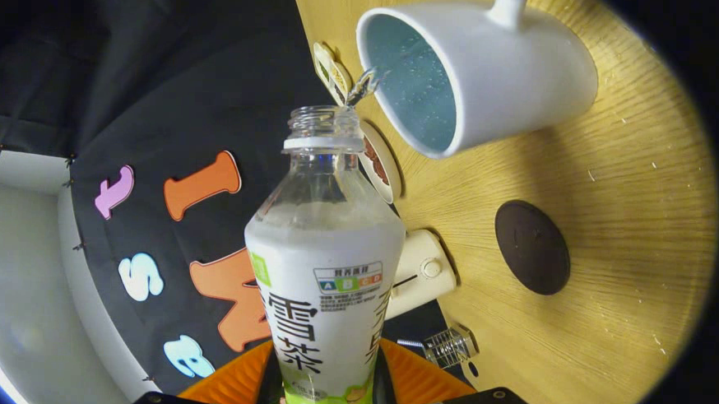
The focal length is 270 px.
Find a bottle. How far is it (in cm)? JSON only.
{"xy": [326, 230], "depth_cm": 7.7}
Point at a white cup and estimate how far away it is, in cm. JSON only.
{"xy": [494, 78], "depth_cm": 5.6}
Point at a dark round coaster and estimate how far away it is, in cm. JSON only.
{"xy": [531, 240], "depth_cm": 17.9}
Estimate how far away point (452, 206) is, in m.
0.319
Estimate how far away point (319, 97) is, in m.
0.750
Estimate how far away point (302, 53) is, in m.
0.764
